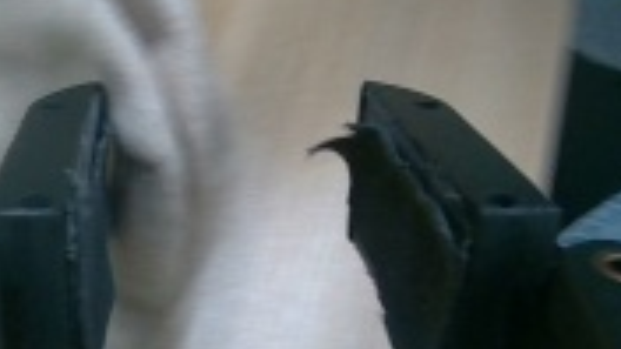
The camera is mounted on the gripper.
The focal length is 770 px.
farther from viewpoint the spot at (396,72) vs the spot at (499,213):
The spot at (396,72).
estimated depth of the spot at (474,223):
7.4cm.
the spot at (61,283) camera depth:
6.4cm.
